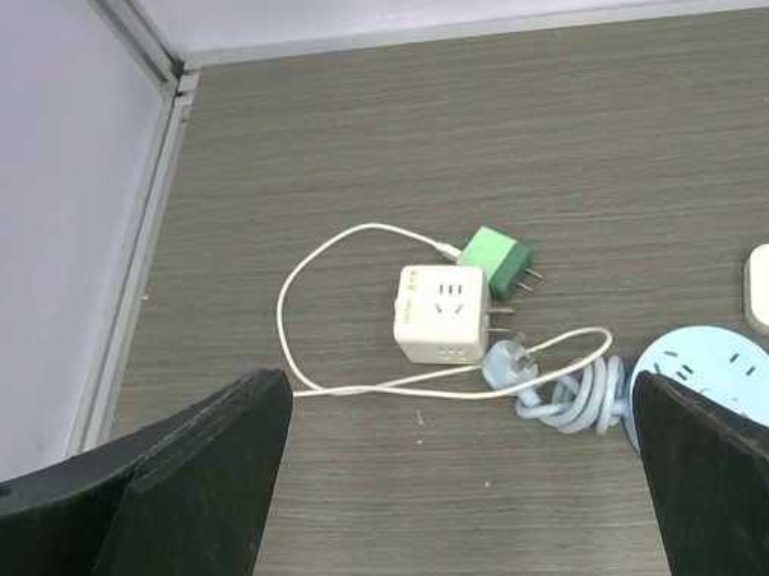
If the gripper were directly over the green adapter but should be over the round blue socket @ [716, 378], which way should it shift to correct the error, right or left?
Answer: right
For someone being photographed and looking back at this camera, is the round blue socket @ [716, 378] on their right or left?
Answer: left
